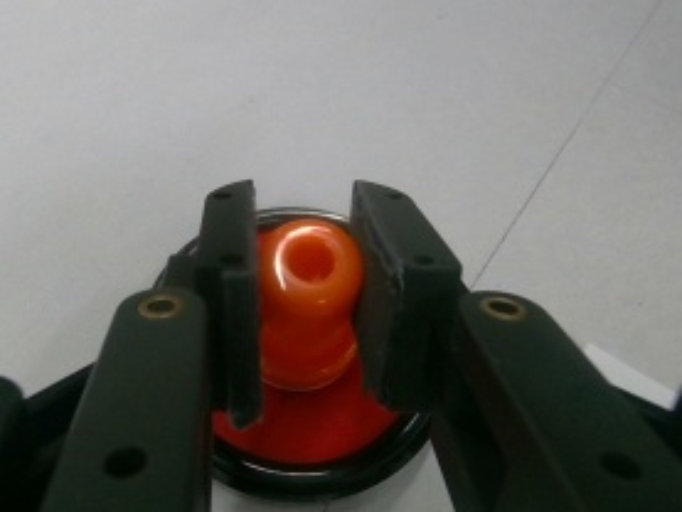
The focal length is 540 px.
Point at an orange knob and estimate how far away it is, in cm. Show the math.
Location: (311, 264)
Edges: (310, 220), (310, 387)
Size in the image = 387 - 220 = 167 px
Real size ~ 3.2 cm
Distance from the camera = focal length * real size / size in the image = 540 * 3.2 / 167 = 10.3 cm
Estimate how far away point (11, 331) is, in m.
0.129
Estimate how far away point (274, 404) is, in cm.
10.2
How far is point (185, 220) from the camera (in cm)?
14.6
